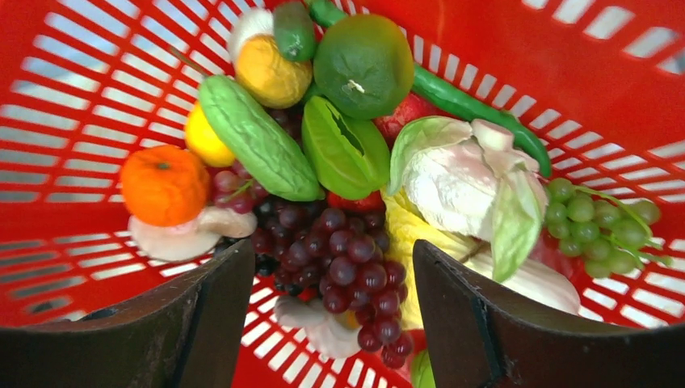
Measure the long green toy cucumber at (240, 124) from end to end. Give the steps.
Actual span ≈ 12.6 cm
Endpoints: (201, 83), (313, 200)
Span in pixels = √((313 − 201)² + (200 − 83)²) = 162 px
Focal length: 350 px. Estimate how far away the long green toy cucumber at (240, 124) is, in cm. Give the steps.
Depth = focal length × actual span / span in pixels = 350 × 12.6 / 162 = 27.2 cm
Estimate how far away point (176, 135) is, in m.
0.33
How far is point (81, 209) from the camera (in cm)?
29.0
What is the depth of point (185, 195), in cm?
28.6
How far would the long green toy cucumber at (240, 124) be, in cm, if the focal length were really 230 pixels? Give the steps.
Depth = focal length × actual span / span in pixels = 230 × 12.6 / 162 = 17.9 cm
